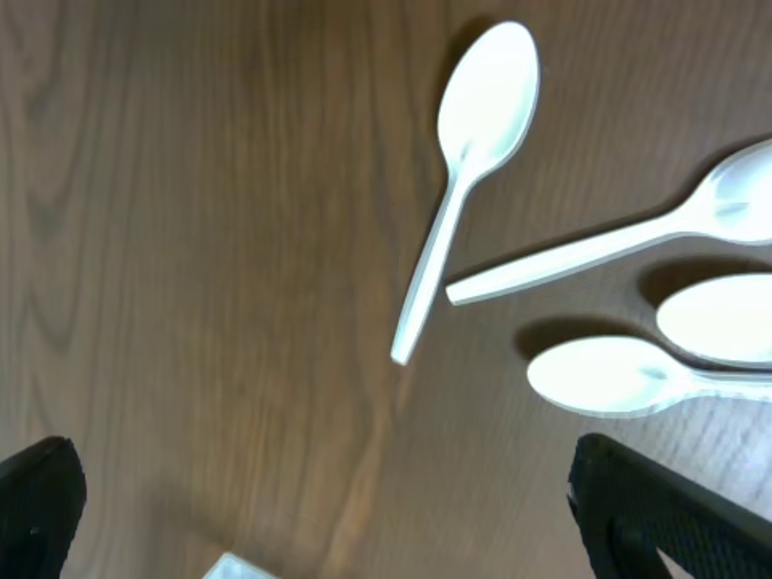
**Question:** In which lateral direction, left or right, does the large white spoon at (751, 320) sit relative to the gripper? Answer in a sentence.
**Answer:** To bring the tool in line with the large white spoon at (751, 320), nudge it right.

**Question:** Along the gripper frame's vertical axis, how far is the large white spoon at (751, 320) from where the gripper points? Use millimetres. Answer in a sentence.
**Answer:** The up/down offset of the large white spoon at (751, 320) from the tool axis, in gripper coordinates, is 29 mm down.

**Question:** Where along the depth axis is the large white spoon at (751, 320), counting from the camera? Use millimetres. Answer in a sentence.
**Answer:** From where the picture was taken, the large white spoon at (751, 320) is about 211 mm away.

